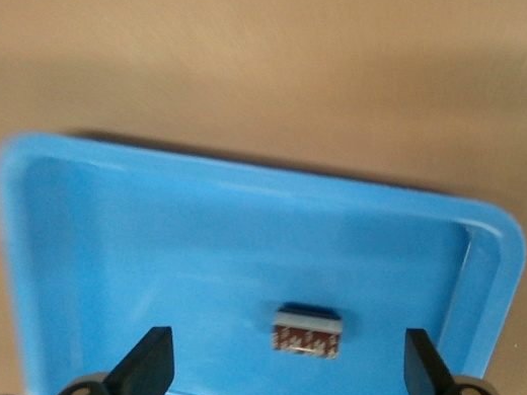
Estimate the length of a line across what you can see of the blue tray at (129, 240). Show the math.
Physical size ≈ 33.0 cm
Edges: (10, 274), (492, 346)
Size in pixels = √((492 - 10)² + (346 - 274)²) = 487 px
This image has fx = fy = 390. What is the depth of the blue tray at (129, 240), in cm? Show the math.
Distance from the camera = focal length · physical size / size in pixels = 390 · 33.0 / 487 = 26.4 cm
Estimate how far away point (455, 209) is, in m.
0.22
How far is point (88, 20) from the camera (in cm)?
23.5
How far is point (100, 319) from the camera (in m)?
0.31
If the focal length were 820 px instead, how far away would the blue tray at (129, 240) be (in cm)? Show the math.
Distance from the camera = focal length · physical size / size in pixels = 820 · 33.0 / 487 = 55.6 cm
